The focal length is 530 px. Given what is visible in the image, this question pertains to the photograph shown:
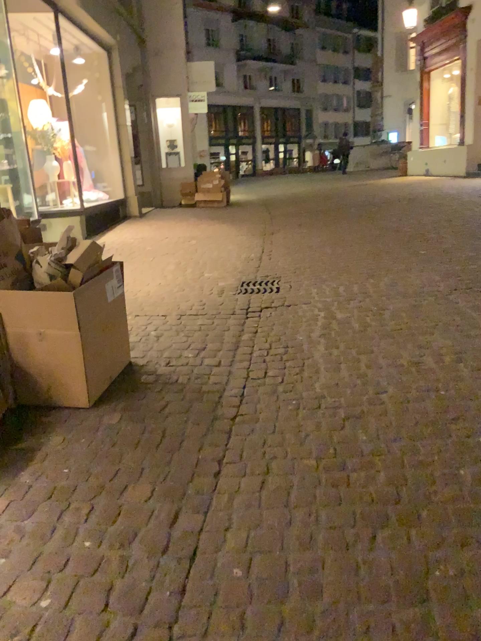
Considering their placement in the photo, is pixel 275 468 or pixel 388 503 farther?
pixel 275 468

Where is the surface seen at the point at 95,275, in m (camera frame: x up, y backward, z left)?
(0.20, -2.81, 0.76)

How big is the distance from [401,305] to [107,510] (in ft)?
8.37

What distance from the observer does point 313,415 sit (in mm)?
2494

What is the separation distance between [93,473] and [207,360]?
3.80 feet

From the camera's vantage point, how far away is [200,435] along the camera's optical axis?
96.1 inches

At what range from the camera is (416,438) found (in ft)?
7.20

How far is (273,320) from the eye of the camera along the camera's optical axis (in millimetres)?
3760

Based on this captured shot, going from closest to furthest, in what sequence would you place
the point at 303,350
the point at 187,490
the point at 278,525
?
the point at 278,525
the point at 187,490
the point at 303,350

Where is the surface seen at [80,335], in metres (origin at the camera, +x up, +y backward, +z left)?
(-0.11, -2.60, 0.78)

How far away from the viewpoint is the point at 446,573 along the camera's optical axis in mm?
1546

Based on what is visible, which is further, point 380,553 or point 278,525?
point 278,525

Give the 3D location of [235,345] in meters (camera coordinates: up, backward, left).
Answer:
(-0.20, -3.40, 0.03)

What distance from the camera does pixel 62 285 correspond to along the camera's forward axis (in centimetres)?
262

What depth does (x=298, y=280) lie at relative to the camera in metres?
4.66

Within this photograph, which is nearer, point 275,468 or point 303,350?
point 275,468

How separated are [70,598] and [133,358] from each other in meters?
1.78

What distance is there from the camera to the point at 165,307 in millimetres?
4156

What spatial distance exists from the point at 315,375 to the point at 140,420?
0.96 meters

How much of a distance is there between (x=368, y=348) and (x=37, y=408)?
1865mm

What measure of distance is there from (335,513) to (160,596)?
2.08ft

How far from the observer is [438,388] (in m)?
2.58

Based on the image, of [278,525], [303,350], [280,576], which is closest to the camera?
[280,576]
